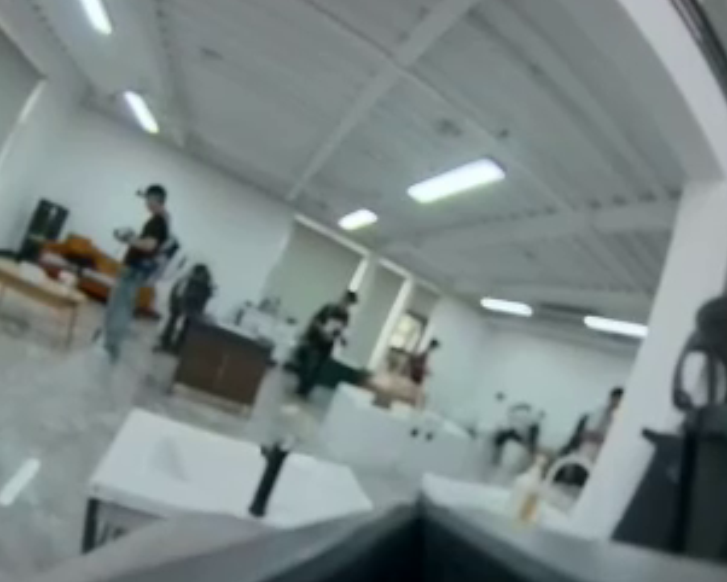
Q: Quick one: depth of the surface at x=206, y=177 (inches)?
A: 189.5 in
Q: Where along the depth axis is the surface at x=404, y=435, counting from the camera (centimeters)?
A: 333.8 cm
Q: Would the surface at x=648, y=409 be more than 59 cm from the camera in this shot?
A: yes
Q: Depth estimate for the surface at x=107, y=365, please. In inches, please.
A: 115.5 in
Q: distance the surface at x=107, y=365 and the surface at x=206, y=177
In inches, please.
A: 113.3 in
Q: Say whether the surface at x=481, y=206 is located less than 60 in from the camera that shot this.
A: no
